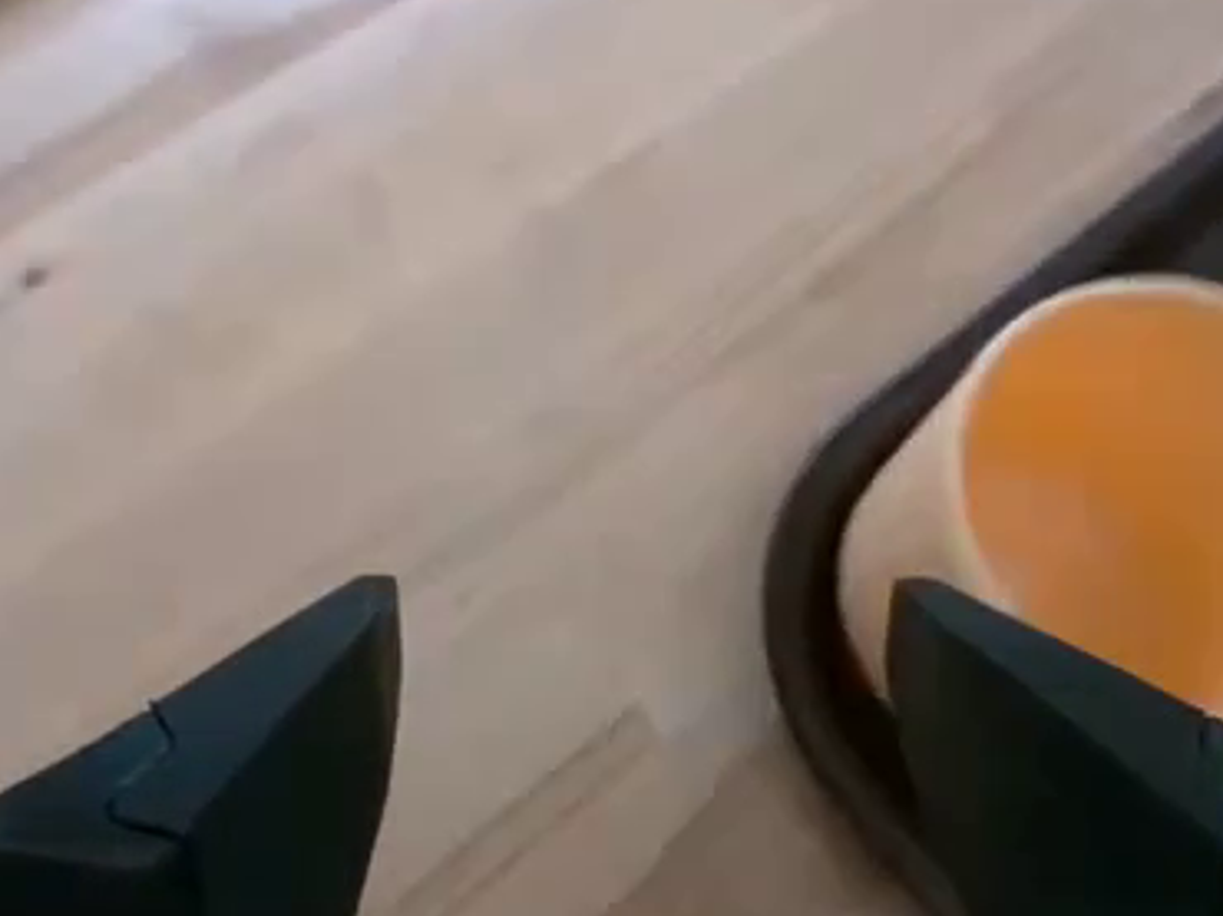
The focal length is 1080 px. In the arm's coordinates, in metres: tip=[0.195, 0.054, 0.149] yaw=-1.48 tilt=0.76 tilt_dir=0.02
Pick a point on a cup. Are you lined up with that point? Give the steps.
Cup: pixel (1161, 477)
Going straight down, the gripper lands at: (571, 795)
Offset right in the picture ≈ 0.128 m
Offset up in the picture ≈ 0.062 m
Picture right, in the arm's axes = (cos(yaw), sin(yaw)) = (cos(-1.48), sin(-1.48)) = (0.091, -0.996)
Picture up, in the arm's axes = (-sin(yaw), cos(yaw)) = (0.996, 0.091)
Move = offset right * picture right + offset up * picture up = 0.128 * (0.091, -0.996) + 0.062 * (0.996, 0.091) = (0.073, -0.122) m
Target = tip + move = (0.195, 0.054) + (0.073, -0.122) = (0.268, -0.068) m
Length of the move = sqrt(0.073^2 + (-0.122)^2) = 0.142 m
Lined up (within 0.02 m)? 0.142 >= 0.02, so no
